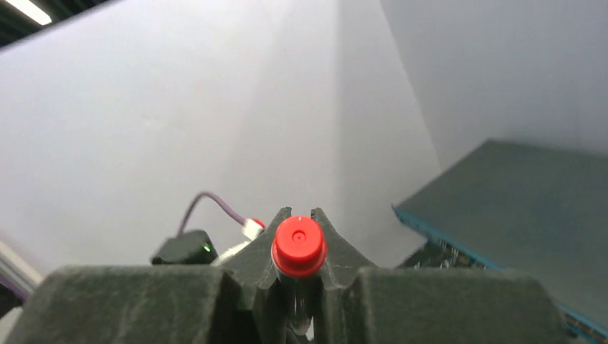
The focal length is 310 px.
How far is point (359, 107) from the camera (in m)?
0.857
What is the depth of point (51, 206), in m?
0.647
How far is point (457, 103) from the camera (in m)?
0.784
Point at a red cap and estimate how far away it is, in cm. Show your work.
Location: (294, 254)
Opposite edges: (298, 216), (298, 276)
Apparent size = 276 - 216 = 60 px
Real size ≈ 1.7 cm
Depth = focal length × real size / apparent size = 310 × 1.7 / 60 = 8.8 cm
